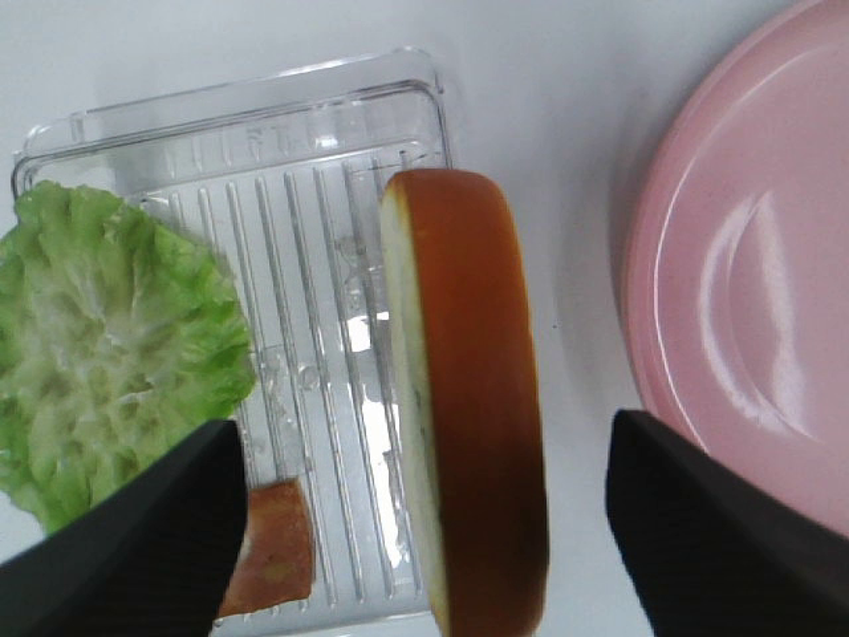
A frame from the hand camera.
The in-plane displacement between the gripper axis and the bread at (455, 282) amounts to 5 millimeters right and 36 millimeters up.
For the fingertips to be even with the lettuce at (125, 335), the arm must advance 107 millimeters.
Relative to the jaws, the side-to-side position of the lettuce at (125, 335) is 101 millimeters left.
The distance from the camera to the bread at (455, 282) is 106 millimeters.
